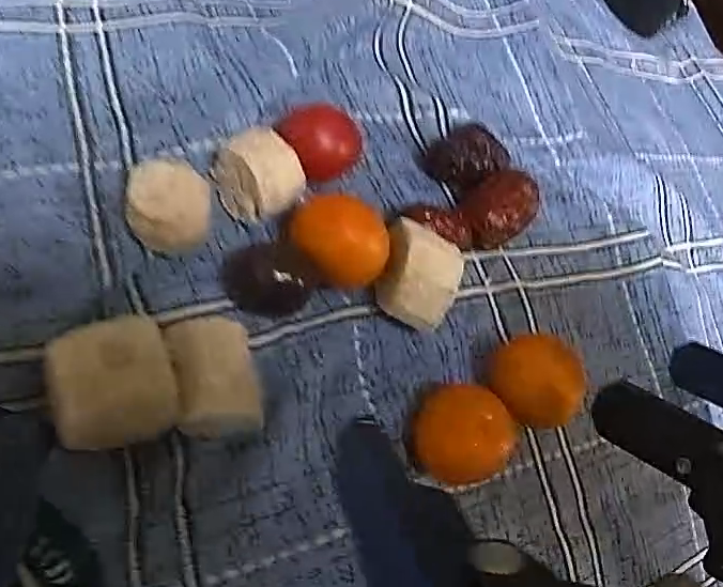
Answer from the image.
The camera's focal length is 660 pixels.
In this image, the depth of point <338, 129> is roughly 0.233 meters.
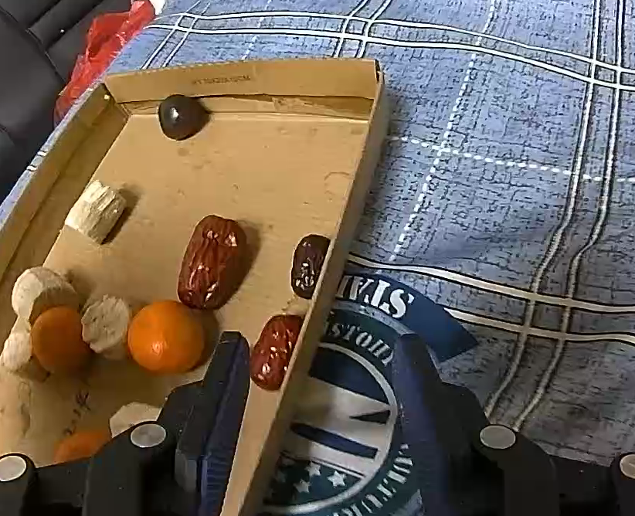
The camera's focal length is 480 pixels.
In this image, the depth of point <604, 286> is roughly 0.171 meters.
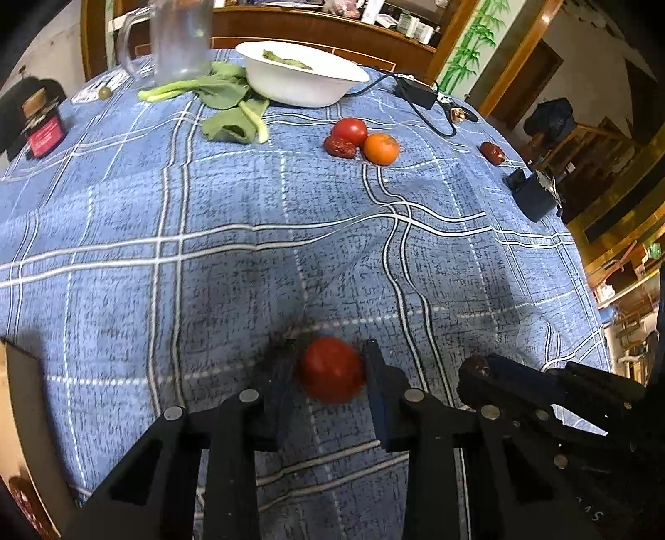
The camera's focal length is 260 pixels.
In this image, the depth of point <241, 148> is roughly 0.171 meters.
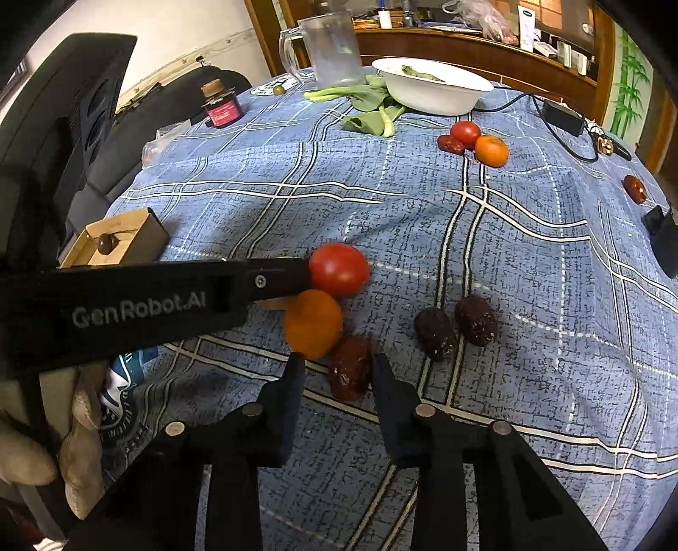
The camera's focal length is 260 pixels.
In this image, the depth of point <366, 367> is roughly 0.111 meters.
